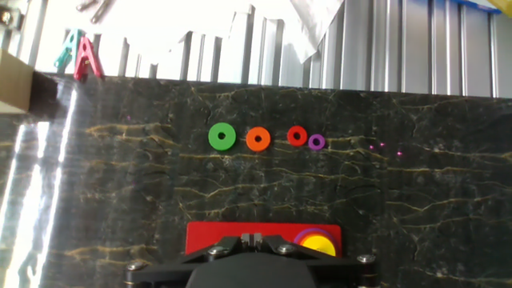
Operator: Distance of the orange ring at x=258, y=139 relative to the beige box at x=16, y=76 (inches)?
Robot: 12in
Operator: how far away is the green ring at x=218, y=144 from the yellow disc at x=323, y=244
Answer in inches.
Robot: 7in
